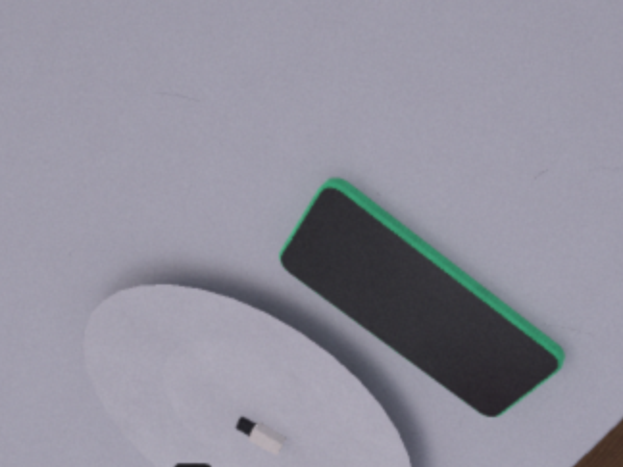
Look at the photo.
Query: Estimate the camera's range to the plate at [266, 375]. Tell me briefly.
Result: Somewhere near 48.5 cm.
Query: quick check: point [39, 70] or the plug at [262, 435] closer to cam? Answer in a sentence.
Result: Point [39, 70] sits closer.
Query: In three-dimensional space, how far apart are the phone at [418, 300] and point [39, 70]? Tell me briefly.
Result: Best guess: 22.8 cm.
Query: Given 27 cm, is the phone at [418, 300] nearer the camera than that? (Y/N)
Result: N.
